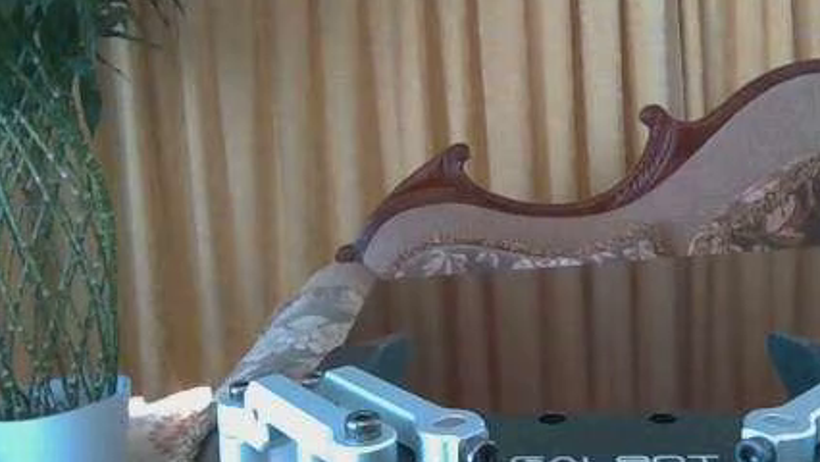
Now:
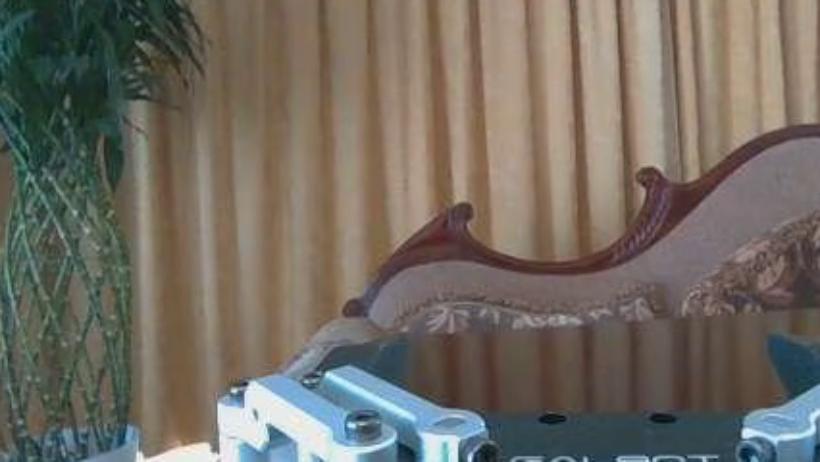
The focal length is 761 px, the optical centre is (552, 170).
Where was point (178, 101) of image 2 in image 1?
[157, 38]
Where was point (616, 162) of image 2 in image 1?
[617, 103]
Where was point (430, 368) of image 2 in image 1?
[427, 316]
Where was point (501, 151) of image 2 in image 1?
[498, 90]
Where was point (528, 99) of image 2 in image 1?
[525, 36]
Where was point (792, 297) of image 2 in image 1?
[802, 237]
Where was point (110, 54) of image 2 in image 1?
out of view
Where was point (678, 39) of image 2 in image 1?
out of view
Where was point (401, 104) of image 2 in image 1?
[393, 43]
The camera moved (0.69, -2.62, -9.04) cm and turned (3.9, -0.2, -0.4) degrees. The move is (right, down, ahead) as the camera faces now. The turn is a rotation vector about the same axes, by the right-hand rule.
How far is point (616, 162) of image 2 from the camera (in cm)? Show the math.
Same point in image 1: (617, 103)
Lens distortion: small
Corrected for the turn = (617, 103) rotated by (-3.9, 0.2, 0.4) degrees = (620, 155)
Shift in y = 155 - 162 = -7 px, too small to triangulate
Depth ~ 276.1 cm
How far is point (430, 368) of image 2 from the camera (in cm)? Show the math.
Same point in image 1: (427, 316)
Lens distortion: small
Corrected for the turn = (427, 316) rotated by (-3.9, 0.2, 0.4) degrees = (427, 370)
Shift in x = 427 - 430 = -3 px, too small to triangulate
Depth ~ 86.3 cm
